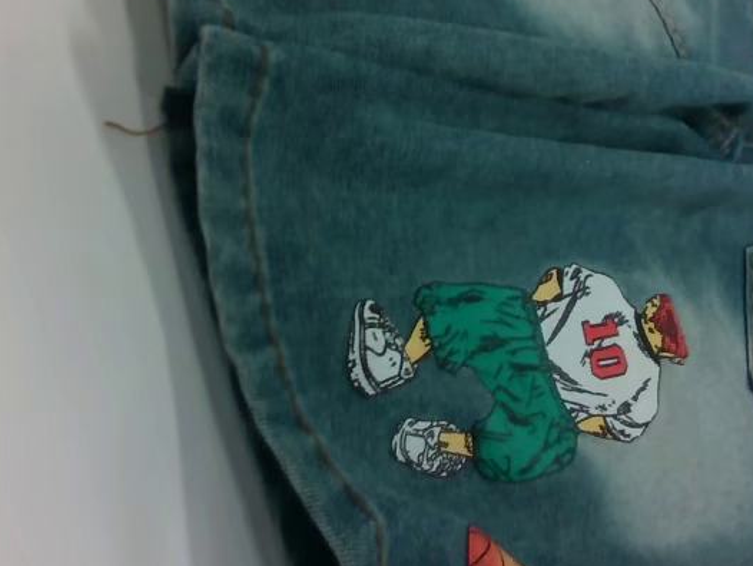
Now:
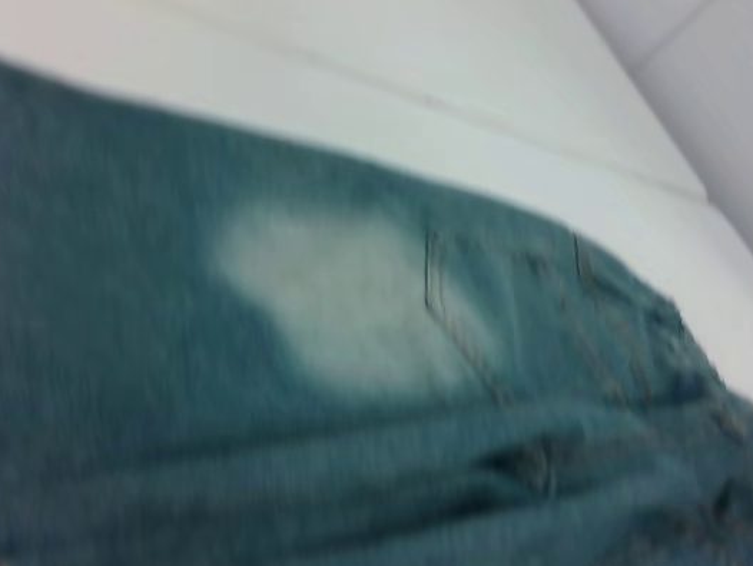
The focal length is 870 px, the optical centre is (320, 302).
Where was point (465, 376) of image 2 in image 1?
[662, 45]
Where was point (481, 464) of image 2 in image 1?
[673, 116]
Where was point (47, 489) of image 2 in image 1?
[297, 7]
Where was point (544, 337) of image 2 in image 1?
[740, 33]
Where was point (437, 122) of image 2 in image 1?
out of view
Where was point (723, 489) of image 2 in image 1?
out of view
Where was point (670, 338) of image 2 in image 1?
out of view
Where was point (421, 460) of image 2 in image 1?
[624, 85]
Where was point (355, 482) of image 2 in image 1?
[562, 85]
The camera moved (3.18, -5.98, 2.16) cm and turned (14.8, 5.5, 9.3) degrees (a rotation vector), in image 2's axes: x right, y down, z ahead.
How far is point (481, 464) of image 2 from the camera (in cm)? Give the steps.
In image 1: (673, 116)
Lens distortion: small
With the camera's turn undone = (673, 116) rotated by (-14.8, -5.5, -9.3) degrees = (556, 300)
Disparity in y = 300 - 464 = -164 px
Pixels from centre = 300 - 302 = -2 px
Depth = (focal length * move down - pixels from centre * move ahead) / disparity = (870 * (-5.98) - (-2) * 2.16) / (-164) = (-5202.6 - (-4.32)) / (-164) = -5198.28 / (-164) = 31.7 cm
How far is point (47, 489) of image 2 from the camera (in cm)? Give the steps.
In image 1: (297, 7)
Lens distortion: small
With the camera's turn undone = (297, 7) rotated by (-14.8, -5.5, -9.3) degrees = (188, 254)
Disparity in y = 254 - 489 = -235 px
Pixels from centre = 254 - 302 = -48 px
Depth = (focal length * move down - pixels from centre * move ahead) / disparity = (870 * (-5.98) - (-48) * 2.16) / (-235) = (-5202.6 - (-103.68)) / (-235) = -5098.92 / (-235) = 21.7 cm
